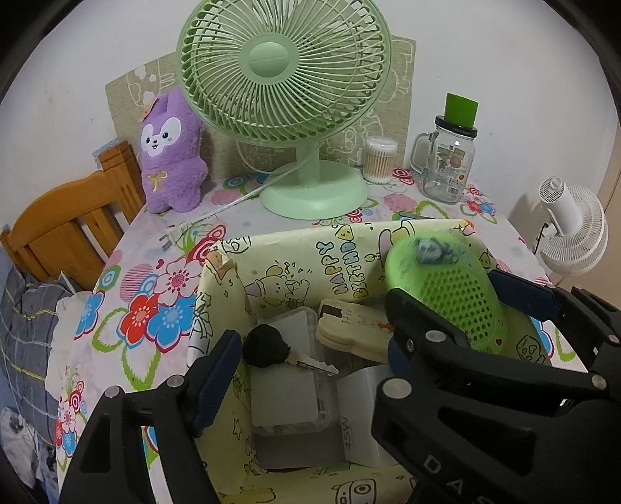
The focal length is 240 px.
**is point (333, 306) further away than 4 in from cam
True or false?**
true

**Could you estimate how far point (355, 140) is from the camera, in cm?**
40.7 cm

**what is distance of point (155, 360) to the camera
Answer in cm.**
18.9 cm

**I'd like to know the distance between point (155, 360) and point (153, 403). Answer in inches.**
6.9 in

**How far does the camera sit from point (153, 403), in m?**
0.057 m

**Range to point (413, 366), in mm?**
70 mm

